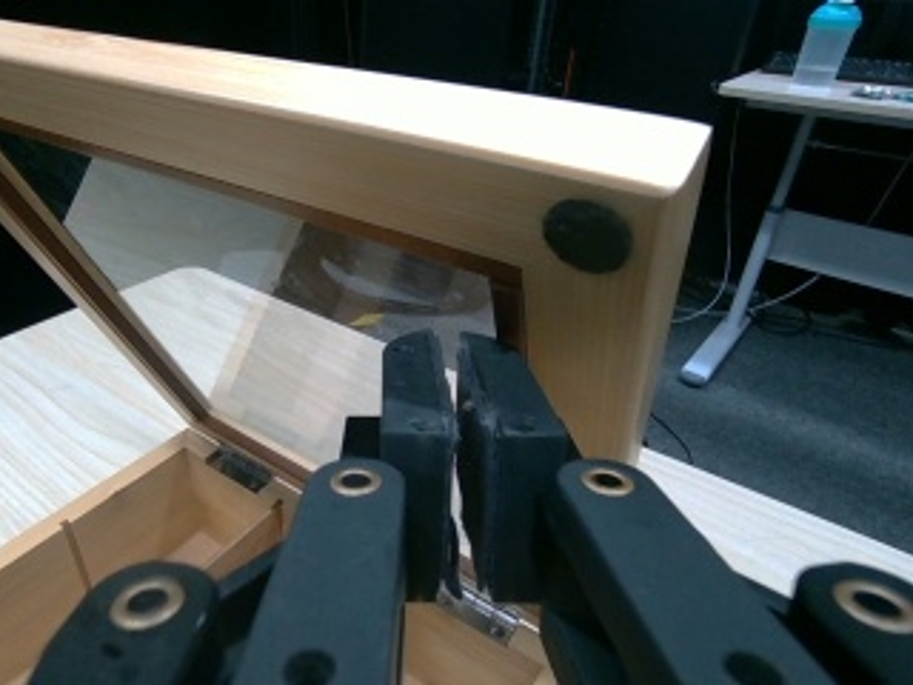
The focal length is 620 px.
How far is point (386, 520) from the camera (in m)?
0.063
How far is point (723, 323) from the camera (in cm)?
183.6
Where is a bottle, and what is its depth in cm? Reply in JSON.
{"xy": [825, 41], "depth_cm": 126.0}
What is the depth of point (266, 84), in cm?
9.6
